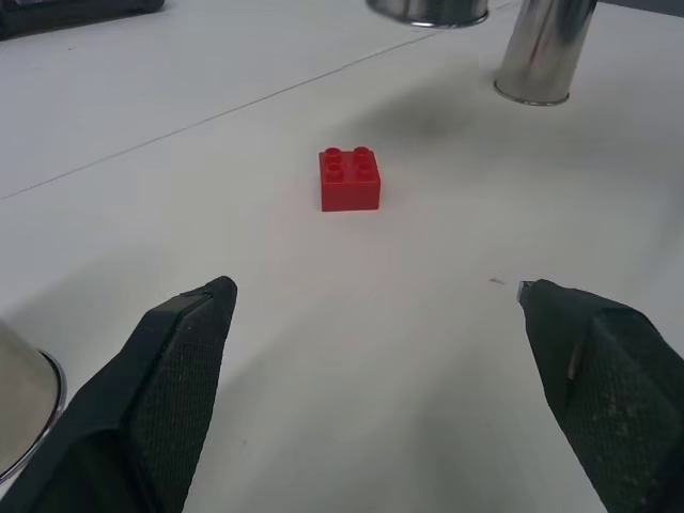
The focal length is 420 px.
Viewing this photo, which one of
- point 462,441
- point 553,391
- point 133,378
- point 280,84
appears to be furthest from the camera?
point 280,84

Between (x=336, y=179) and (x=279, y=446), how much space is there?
0.434 feet

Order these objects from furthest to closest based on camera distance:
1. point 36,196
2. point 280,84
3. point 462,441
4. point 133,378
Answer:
point 280,84, point 36,196, point 462,441, point 133,378

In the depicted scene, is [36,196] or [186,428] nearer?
[186,428]

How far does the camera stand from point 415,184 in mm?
243

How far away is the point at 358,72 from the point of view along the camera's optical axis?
1.172 ft

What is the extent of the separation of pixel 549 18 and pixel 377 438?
0.302m

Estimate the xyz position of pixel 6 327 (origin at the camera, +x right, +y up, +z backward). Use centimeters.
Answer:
(-10.9, -2.2, -13.5)

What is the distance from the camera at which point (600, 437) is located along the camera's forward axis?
0.070 m

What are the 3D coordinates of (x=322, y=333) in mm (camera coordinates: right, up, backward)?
(-7, -29, -165)

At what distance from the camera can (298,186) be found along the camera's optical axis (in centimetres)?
24.2

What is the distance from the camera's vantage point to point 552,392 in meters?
0.085

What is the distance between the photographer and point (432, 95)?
0.328 m

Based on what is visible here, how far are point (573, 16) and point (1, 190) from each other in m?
0.378

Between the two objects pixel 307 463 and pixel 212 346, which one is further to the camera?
pixel 307 463

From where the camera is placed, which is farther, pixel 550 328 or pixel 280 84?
pixel 280 84

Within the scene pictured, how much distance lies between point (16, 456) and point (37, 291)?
0.252 ft

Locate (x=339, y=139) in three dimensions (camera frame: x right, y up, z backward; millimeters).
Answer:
(-1, 78, -276)

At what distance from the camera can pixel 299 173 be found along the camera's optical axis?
0.822ft

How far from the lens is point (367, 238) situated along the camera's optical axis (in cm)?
21.2

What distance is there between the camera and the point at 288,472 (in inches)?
4.87

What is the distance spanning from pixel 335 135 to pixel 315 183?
5.4cm

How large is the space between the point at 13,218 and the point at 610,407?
0.270 meters
